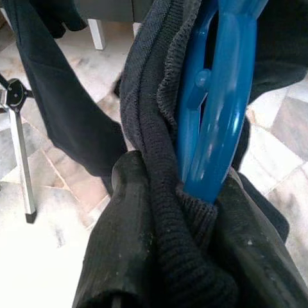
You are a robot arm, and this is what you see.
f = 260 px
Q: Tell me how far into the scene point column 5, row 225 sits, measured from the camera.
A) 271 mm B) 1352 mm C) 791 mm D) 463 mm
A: C) 791 mm
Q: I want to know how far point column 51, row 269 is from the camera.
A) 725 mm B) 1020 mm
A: A) 725 mm
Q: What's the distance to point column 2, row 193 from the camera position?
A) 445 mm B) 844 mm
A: B) 844 mm
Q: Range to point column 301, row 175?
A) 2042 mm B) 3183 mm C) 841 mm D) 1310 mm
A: C) 841 mm
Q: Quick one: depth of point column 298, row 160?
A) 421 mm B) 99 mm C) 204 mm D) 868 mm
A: D) 868 mm
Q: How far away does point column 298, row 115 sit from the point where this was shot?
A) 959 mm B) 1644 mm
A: A) 959 mm
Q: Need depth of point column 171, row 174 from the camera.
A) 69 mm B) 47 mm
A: A) 69 mm
